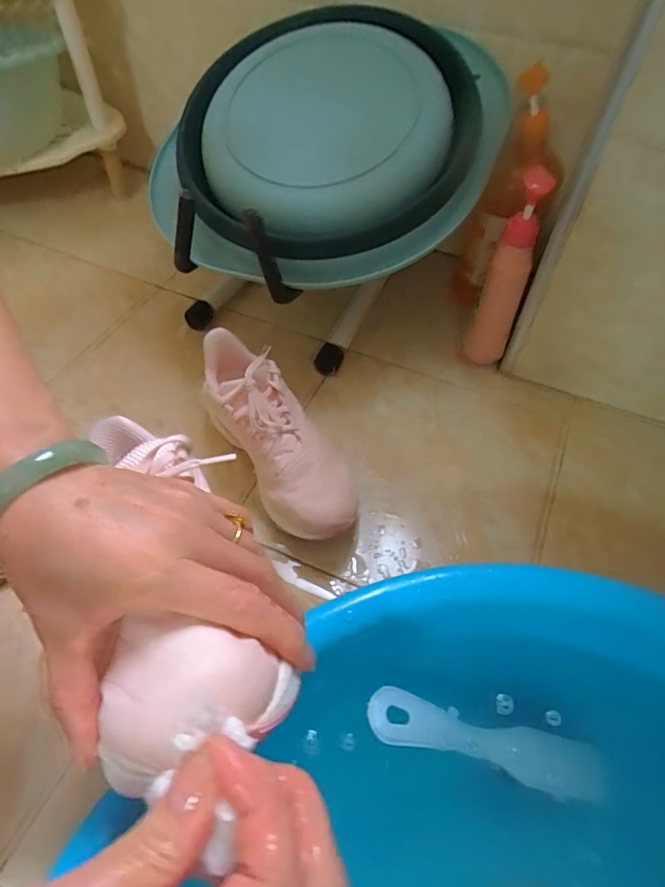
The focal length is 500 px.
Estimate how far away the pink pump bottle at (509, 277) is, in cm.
59.3
